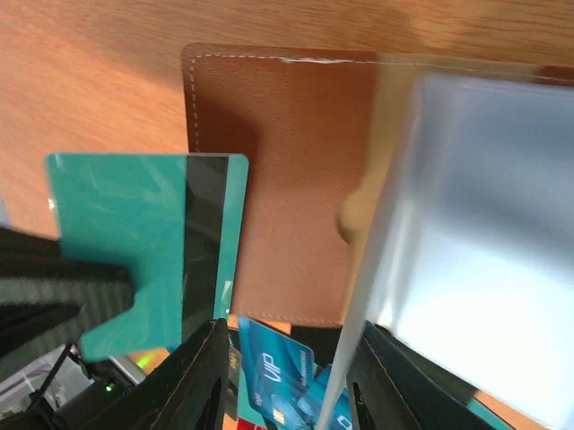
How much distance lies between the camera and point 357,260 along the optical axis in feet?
0.437

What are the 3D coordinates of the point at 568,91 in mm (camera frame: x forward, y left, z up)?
(84, -68, 29)

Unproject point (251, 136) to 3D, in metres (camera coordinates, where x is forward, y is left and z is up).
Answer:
(0.118, 0.011, 0.025)

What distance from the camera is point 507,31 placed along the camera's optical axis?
0.090 m

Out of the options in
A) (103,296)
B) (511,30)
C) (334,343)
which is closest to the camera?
(511,30)

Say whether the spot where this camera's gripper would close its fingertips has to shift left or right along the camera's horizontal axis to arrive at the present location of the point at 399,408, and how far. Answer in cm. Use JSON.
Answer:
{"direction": "right", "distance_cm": 1.8}

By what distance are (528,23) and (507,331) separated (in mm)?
91

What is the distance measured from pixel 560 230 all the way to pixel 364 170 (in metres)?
0.057

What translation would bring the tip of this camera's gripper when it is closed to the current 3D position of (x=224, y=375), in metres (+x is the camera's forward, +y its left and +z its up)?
(0.001, 0.017, -0.011)

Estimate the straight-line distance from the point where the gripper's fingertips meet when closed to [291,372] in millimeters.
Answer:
122

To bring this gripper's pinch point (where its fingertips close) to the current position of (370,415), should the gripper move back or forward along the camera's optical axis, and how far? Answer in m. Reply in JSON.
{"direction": "back", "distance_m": 0.019}

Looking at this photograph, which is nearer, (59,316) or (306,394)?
(59,316)

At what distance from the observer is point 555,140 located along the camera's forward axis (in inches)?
3.46

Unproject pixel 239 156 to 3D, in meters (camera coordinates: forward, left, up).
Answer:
(0.106, 0.013, 0.017)

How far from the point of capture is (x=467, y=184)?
4.07 inches

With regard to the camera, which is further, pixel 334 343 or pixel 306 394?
pixel 306 394

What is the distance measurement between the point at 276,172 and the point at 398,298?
6.7cm

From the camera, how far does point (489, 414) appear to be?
0.444ft

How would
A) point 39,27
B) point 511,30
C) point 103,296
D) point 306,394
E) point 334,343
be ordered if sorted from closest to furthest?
point 511,30 → point 103,296 → point 334,343 → point 306,394 → point 39,27

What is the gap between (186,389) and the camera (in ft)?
0.205

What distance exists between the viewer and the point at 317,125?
0.113m

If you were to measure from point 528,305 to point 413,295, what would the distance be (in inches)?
1.40

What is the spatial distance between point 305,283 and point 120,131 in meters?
0.156

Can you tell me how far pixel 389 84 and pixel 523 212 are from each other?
0.053 m

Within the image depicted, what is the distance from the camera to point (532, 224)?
0.098 metres

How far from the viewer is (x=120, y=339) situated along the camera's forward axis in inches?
4.97

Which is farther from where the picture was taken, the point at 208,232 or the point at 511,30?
the point at 208,232
